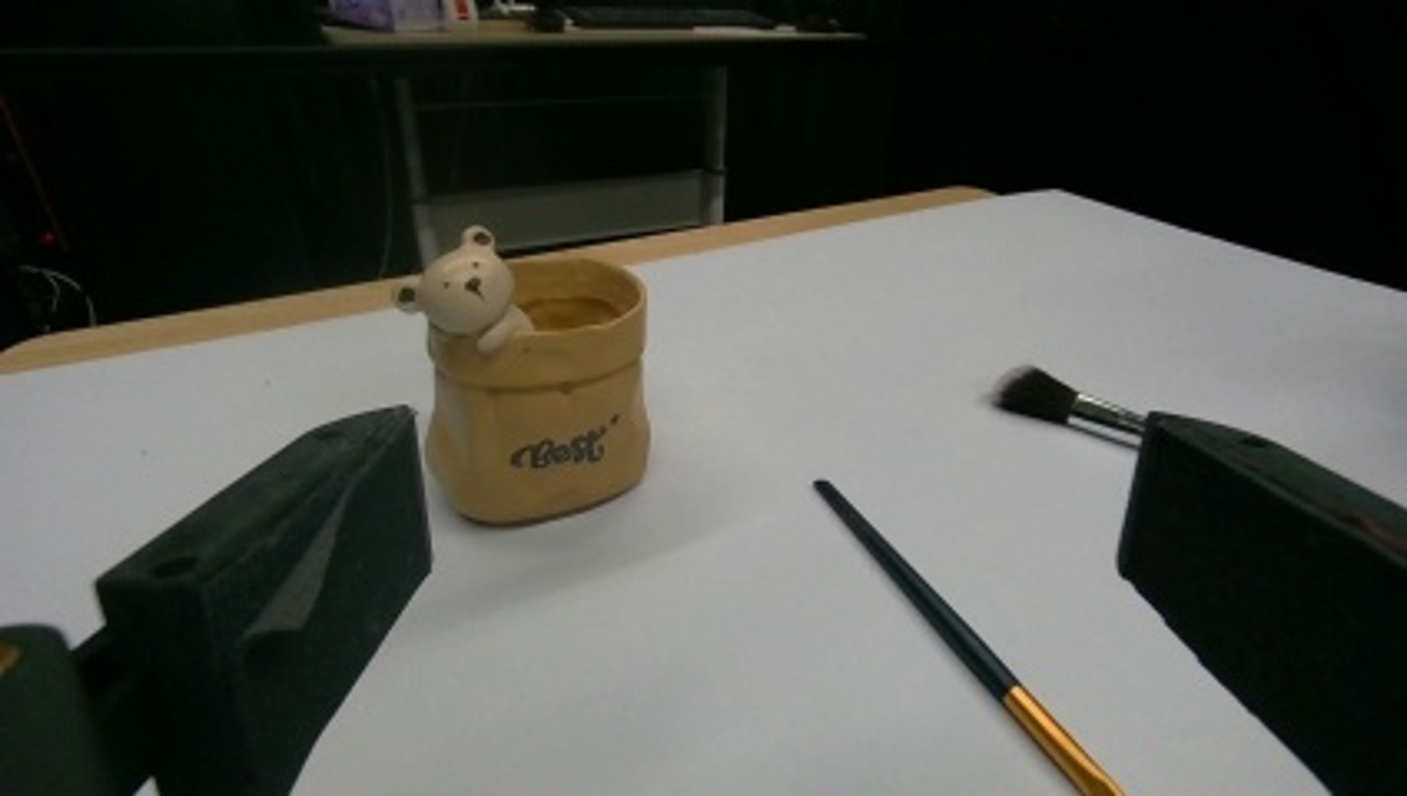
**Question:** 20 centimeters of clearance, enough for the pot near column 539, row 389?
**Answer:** Yes

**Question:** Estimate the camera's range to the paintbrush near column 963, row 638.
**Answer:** About 22.3 centimeters

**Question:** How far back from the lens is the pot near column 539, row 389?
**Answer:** About 23.6 centimeters

